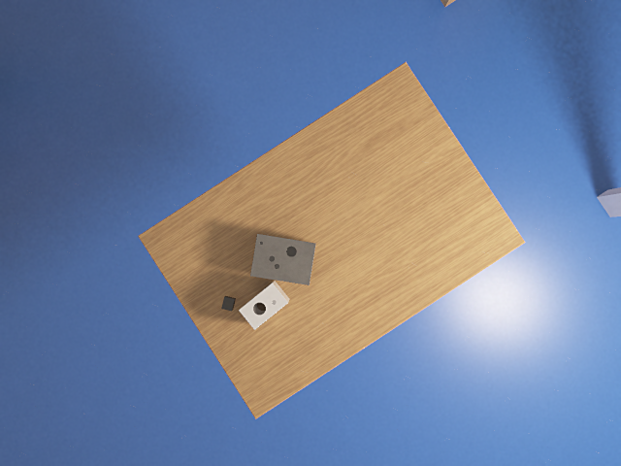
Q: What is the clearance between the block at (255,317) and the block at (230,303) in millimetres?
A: 21
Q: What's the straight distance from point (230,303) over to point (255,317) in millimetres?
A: 85
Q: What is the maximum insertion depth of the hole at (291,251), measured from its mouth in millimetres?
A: 11
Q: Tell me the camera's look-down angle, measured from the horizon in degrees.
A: 89
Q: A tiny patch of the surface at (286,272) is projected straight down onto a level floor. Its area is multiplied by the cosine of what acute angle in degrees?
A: 0
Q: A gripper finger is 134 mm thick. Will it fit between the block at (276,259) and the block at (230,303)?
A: No.
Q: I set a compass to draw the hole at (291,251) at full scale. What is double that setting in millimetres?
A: 24
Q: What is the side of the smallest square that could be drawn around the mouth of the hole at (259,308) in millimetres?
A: 28
